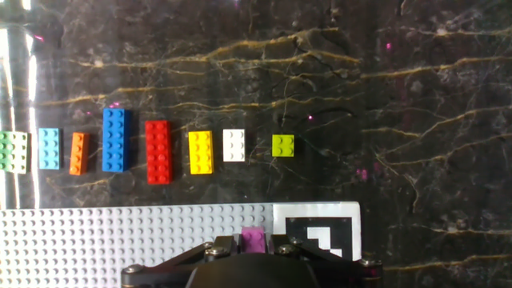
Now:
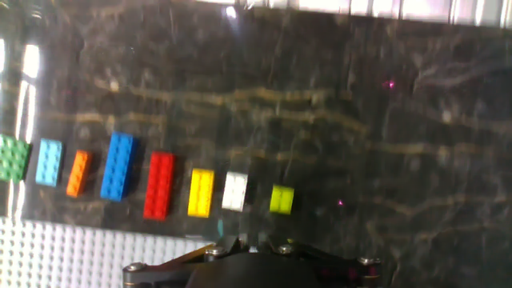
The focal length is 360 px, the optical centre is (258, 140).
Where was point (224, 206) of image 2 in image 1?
[226, 161]
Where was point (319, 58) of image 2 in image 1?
out of view
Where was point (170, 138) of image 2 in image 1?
[162, 104]
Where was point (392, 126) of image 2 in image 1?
[383, 50]
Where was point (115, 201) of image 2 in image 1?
[118, 173]
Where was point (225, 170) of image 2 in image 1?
[221, 126]
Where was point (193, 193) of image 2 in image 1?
[192, 153]
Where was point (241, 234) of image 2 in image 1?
[248, 186]
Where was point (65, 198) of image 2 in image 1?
[70, 180]
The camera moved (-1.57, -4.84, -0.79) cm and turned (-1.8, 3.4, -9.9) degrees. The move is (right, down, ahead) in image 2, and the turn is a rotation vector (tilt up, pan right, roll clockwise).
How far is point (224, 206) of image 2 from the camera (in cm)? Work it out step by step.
Match in image 1: (226, 161)
Lens distortion: small
Without the rotation = (226, 161) rotated by (1.8, -3.4, 9.9) degrees = (202, 142)
Parallax in y = 142 − 206 = -64 px
Pixels from centre = 142 − 140 = 2 px
Depth = (focal length × move down − pixels from centre × move ahead) / parallax = (360 × (-4.84) − 2 × (-0.79)) / (-64) = (-1742.4 − (-1.58)) / (-64) = -1740.82 / (-64) = 27.2 cm
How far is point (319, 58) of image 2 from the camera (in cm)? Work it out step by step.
Match in image 1: out of view, so can't triangulate
Estimated depth ≈ 27.7 cm
